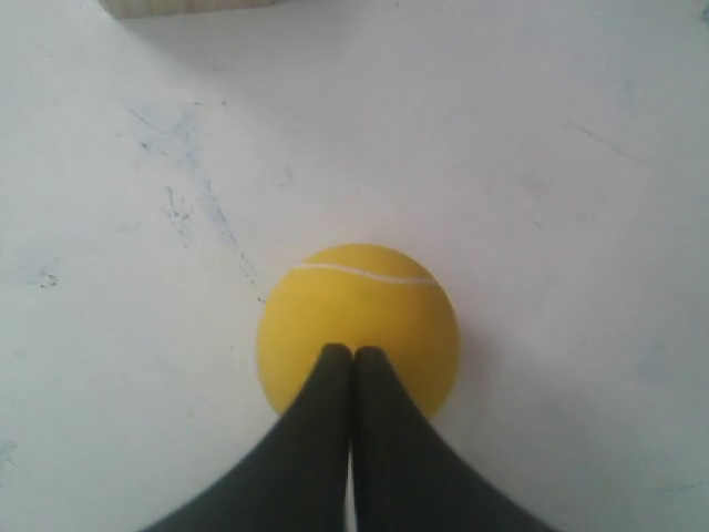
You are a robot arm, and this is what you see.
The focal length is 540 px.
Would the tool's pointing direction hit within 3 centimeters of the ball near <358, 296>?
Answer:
Yes.
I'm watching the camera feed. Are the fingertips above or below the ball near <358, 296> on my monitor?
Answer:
Below.
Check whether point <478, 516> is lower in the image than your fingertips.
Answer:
Yes.
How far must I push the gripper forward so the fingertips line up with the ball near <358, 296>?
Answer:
Around 2.0 centimeters.
